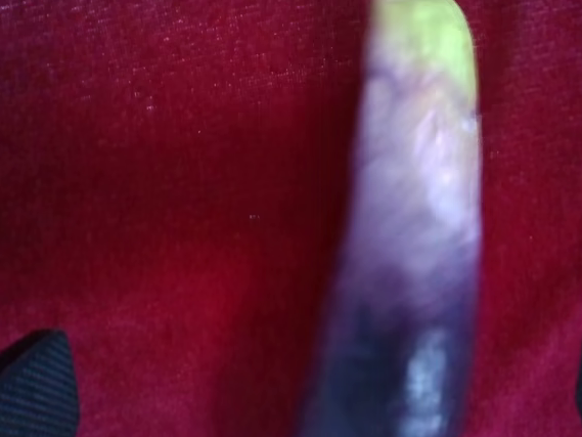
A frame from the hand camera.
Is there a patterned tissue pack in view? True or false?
False.

Please tell me the depth of point (577, 331) as seen from the camera. No need to be exact.
~187 millimeters.

Locate an eggplant with one point.
(417, 229)

